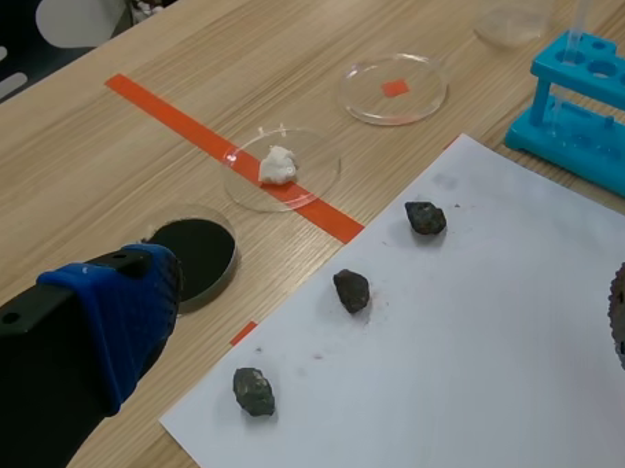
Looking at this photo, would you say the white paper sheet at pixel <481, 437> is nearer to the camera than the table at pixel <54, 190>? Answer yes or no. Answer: Yes.
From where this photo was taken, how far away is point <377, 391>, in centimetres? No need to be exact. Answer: 30 centimetres.
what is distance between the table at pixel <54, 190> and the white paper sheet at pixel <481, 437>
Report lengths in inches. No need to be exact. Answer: 15 inches.
